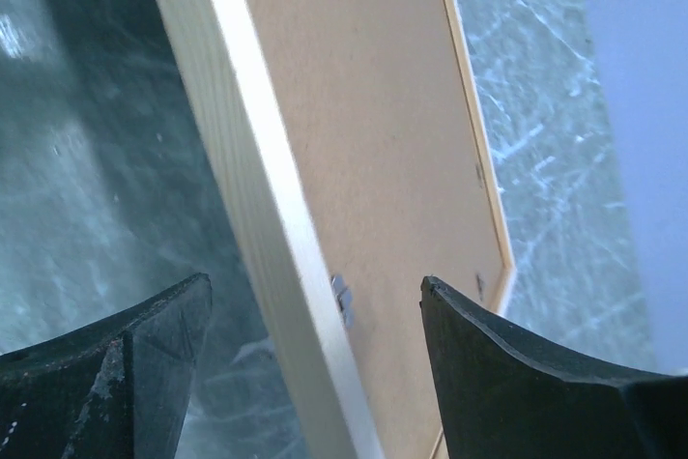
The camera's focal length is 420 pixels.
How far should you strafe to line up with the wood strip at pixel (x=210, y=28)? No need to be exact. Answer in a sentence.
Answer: In the left-right direction, the wood strip at pixel (x=210, y=28) is displaced from the claw by 1 inch left.
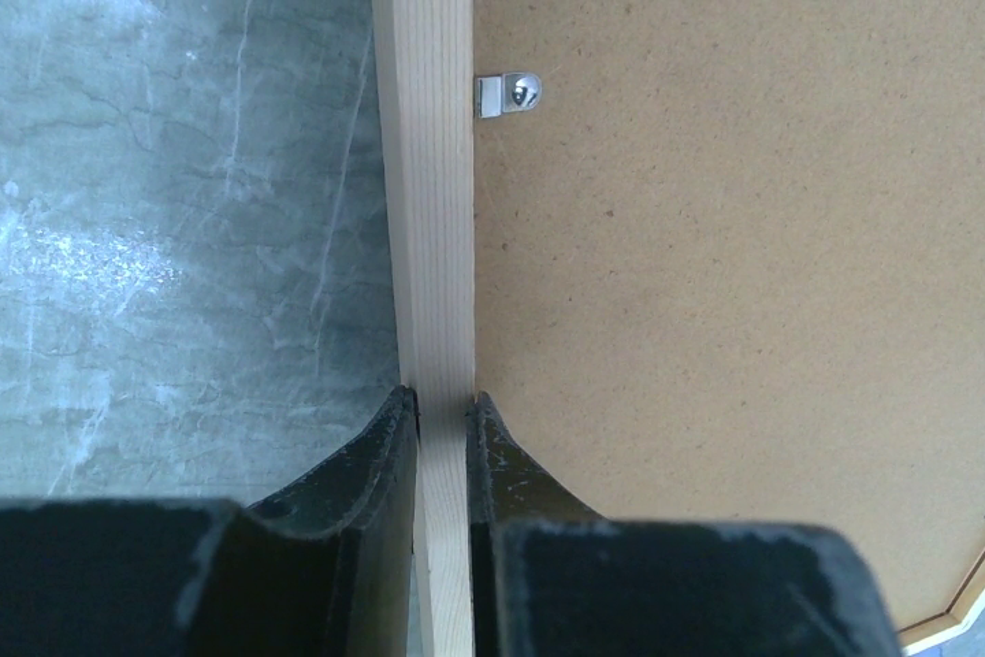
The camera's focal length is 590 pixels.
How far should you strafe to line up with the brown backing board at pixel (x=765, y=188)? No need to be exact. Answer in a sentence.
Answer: In the left-right direction, the brown backing board at pixel (x=765, y=188) is displaced from the claw by 3 inches right.
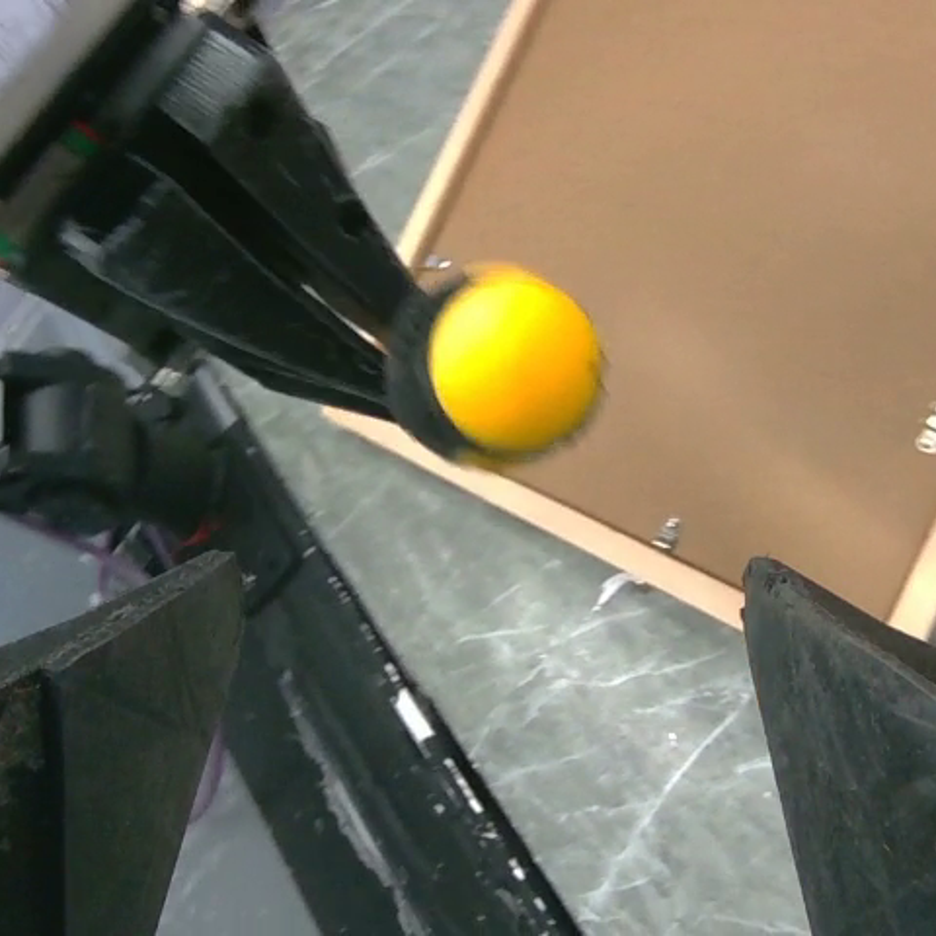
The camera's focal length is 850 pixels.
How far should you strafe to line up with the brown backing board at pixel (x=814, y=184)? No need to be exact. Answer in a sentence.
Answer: In the left-right direction, the brown backing board at pixel (x=814, y=184) is displaced from the claw by 6 inches right.
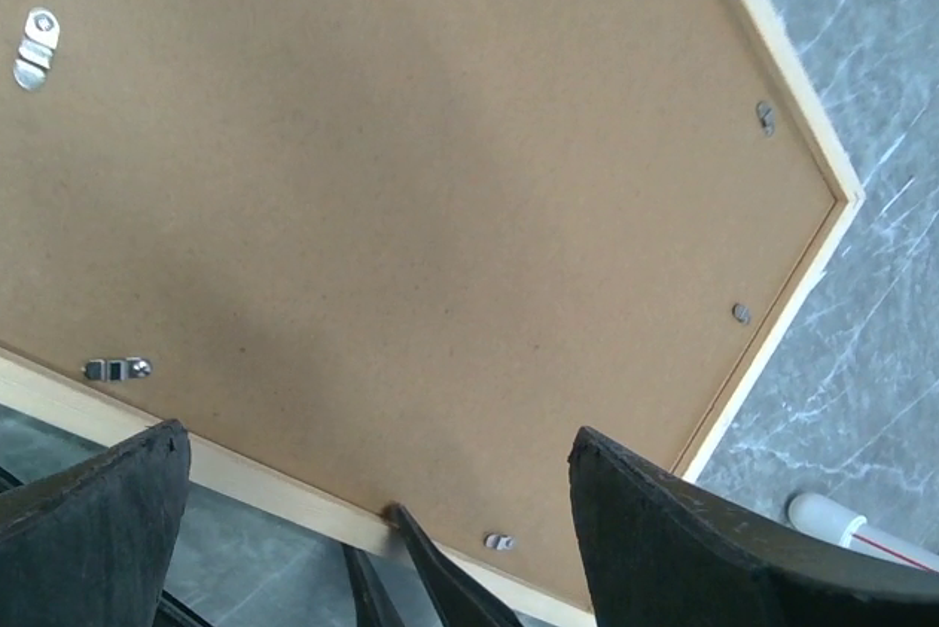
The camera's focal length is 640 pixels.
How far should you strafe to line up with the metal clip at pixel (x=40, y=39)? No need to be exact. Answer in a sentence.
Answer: In the left-right direction, the metal clip at pixel (x=40, y=39) is displaced from the claw by 4 inches left.
